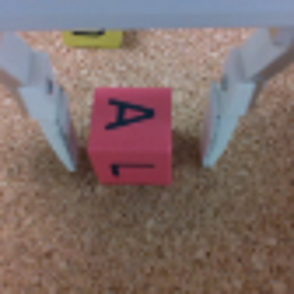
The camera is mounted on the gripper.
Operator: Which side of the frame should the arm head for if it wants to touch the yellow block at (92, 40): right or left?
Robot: Left.
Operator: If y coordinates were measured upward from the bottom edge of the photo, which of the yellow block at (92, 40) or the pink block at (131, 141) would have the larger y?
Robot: The yellow block.
